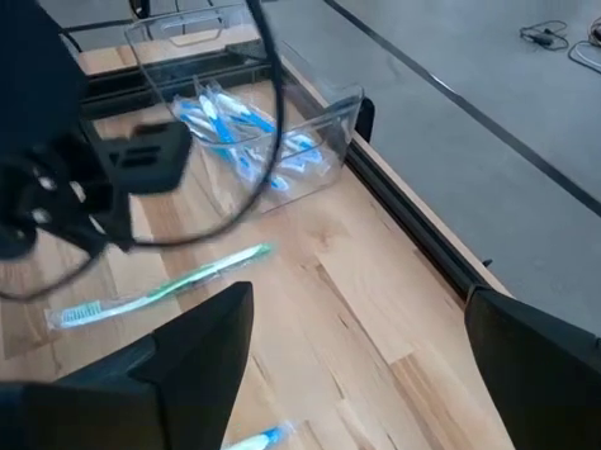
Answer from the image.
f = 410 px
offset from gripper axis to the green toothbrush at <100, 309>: left 0.199 m / down 0.130 m
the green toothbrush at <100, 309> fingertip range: 0.315 m
